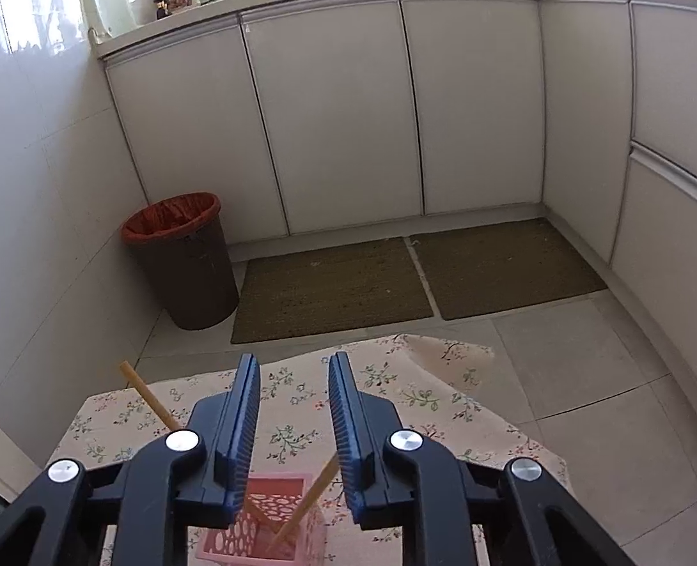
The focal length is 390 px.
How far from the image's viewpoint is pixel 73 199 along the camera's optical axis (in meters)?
0.689

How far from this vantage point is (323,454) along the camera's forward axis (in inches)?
14.94

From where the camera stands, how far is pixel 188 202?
98.6 centimetres

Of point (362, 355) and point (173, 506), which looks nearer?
point (173, 506)

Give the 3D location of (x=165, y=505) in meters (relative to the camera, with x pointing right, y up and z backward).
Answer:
(-0.032, -0.041, -0.058)

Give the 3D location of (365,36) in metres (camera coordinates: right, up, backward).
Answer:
(0.060, 0.604, -0.834)

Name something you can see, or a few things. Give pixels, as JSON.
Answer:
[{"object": "basket", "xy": [266, 535]}]

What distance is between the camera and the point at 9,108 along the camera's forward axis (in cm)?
47.2

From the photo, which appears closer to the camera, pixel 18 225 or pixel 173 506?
pixel 173 506

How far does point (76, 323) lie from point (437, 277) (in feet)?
2.895

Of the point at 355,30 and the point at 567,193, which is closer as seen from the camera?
the point at 355,30

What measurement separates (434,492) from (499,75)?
1.100 meters

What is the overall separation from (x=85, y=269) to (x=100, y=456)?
0.500 meters

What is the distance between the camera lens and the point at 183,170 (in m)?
0.998

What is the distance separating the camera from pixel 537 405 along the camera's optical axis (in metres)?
0.673

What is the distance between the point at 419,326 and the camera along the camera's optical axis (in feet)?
2.940

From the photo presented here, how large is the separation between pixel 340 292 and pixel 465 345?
1.759 feet

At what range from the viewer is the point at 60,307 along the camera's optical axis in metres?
0.623
